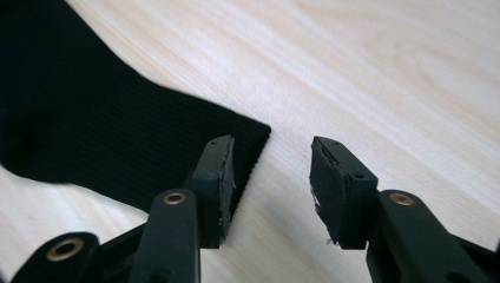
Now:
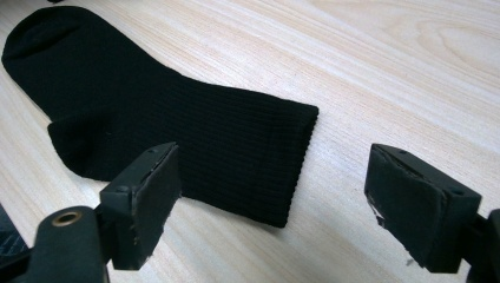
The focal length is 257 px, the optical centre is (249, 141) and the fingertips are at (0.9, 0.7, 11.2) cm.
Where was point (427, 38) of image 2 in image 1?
[402, 58]
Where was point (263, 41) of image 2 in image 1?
[245, 43]
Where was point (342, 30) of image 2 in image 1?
[324, 39]
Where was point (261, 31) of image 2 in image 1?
[244, 31]
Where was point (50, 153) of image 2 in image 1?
out of view
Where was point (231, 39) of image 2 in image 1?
[212, 36]
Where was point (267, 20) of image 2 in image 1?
[251, 19]
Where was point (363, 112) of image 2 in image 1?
[334, 129]
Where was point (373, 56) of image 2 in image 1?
[351, 71]
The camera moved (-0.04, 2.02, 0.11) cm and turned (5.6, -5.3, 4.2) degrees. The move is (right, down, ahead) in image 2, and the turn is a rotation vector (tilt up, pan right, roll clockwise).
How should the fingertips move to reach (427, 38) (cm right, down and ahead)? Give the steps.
In image 1: (402, 58)
Lens distortion: small
Corrected for the turn = (402, 58) rotated by (-5.6, 5.3, -4.2) degrees = (425, 69)
Disparity in y = 69 - 38 = 31 px
Pixels from centre = 69 - 141 = -72 px
Depth = (focal length * move down - pixels from centre * move ahead) / disparity = (257 * 2.02 - (-72) * 0.11) / 31 = (519.14 - (-7.92)) / 31 = 527.06 / 31 = 17.0 cm
Right of the camera: about 11.9 cm
Down from the camera: about -6.9 cm
From the fingertips = (right, down, depth) - fingertips = (11.9, -6.9, 17.0) - (0.9, 0.7, 11.2) = (11.0, -7.6, 5.8) cm
Between the fingers? no
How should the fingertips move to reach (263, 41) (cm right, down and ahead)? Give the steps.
In image 1: (245, 43)
Lens distortion: small
Corrected for the turn = (245, 43) rotated by (-5.6, 5.3, -4.2) degrees = (262, 70)
Disparity in y = 70 - 41 = 29 px
Pixels from centre = 70 - 141 = -71 px
Depth = (focal length * move down - pixels from centre * move ahead) / disparity = (257 * 2.02 - (-71) * 0.11) / 29 = (519.14 - (-7.81)) / 29 = 526.95 / 29 = 18.2 cm
Right of the camera = (x - centre x) * depth / focal length = (263 - 249) * 18.2 / 257 = 1.0 cm
Down from the camera = (y - centre y) * depth / focal length = (41 - 141) * 18.2 / 257 = -7.1 cm
From the fingertips = (right, down, depth) - fingertips = (1.0, -7.1, 18.2) - (0.9, 0.7, 11.2) = (0.1, -7.8, 7.0) cm
Between the fingers? no
